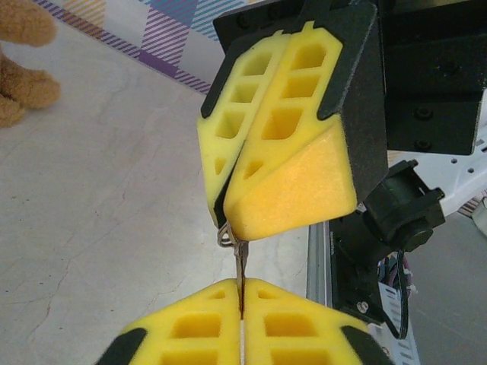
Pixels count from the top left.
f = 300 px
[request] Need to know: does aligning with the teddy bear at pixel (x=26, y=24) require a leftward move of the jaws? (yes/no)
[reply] Yes.
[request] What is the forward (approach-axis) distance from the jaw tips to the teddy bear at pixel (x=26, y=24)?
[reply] Ignoring sideways offset, the teddy bear at pixel (x=26, y=24) is ahead of the fingertips along the approach axis by 27.8 centimeters.
